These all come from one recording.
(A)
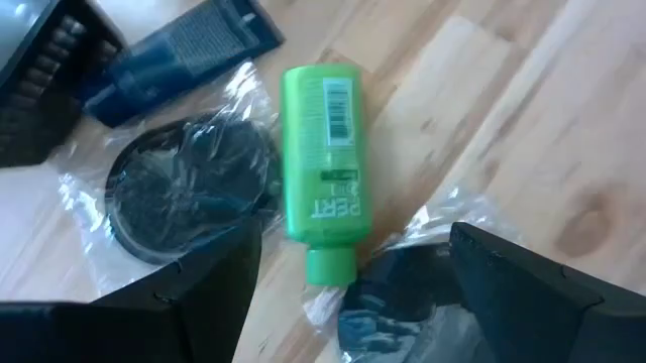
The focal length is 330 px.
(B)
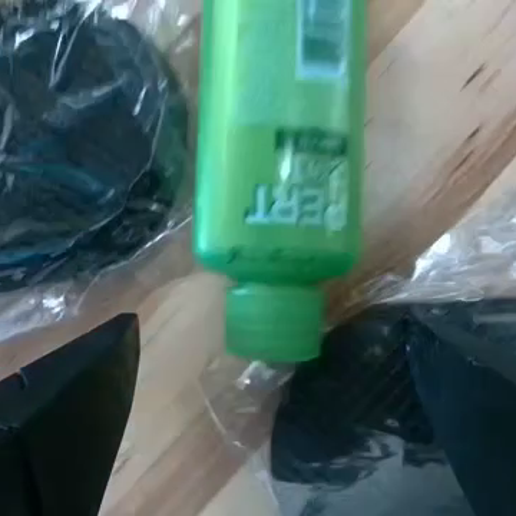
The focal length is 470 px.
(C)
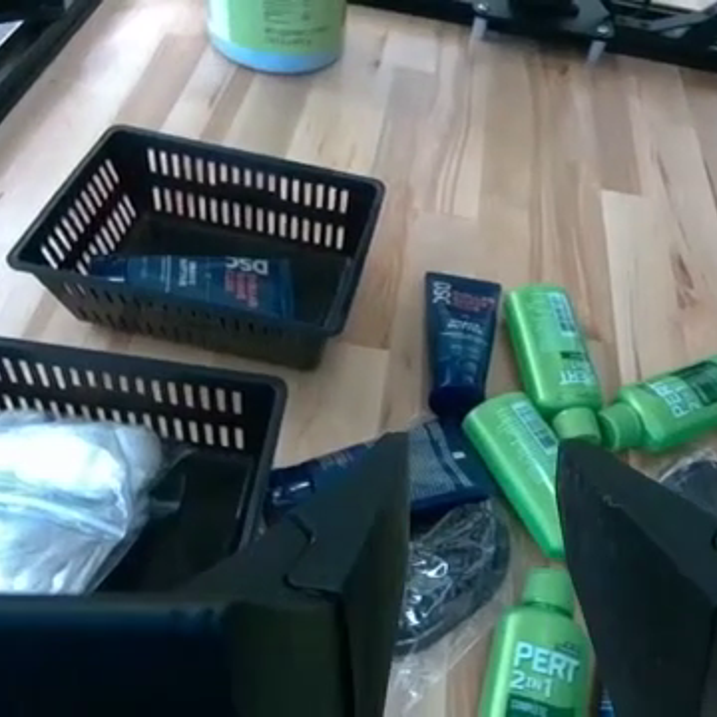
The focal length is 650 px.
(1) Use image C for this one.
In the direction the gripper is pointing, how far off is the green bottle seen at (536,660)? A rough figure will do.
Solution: 4 in
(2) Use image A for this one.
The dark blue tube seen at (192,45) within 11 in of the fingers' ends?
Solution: Yes
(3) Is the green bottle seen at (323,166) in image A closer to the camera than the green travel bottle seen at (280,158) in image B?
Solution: No
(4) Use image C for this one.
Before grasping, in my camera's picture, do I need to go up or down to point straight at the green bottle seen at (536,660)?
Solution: Down
